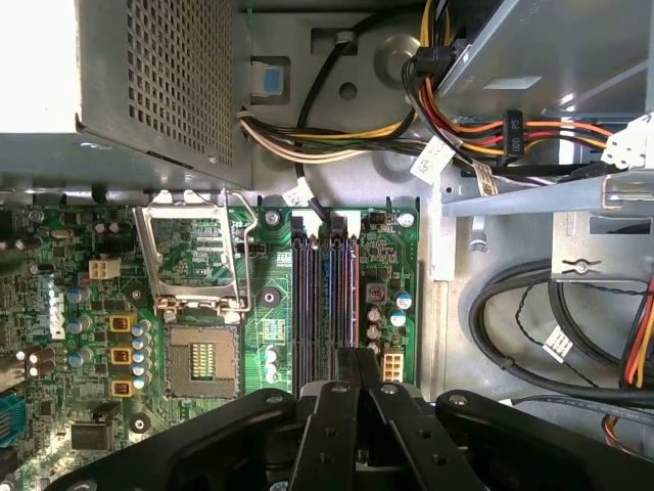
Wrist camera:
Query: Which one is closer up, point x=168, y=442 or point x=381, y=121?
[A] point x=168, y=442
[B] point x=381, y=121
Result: A
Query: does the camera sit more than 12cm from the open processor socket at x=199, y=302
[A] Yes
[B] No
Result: A
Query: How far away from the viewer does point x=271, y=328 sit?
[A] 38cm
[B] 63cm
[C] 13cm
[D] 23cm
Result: D
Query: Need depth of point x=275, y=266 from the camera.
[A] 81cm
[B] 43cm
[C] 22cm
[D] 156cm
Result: C
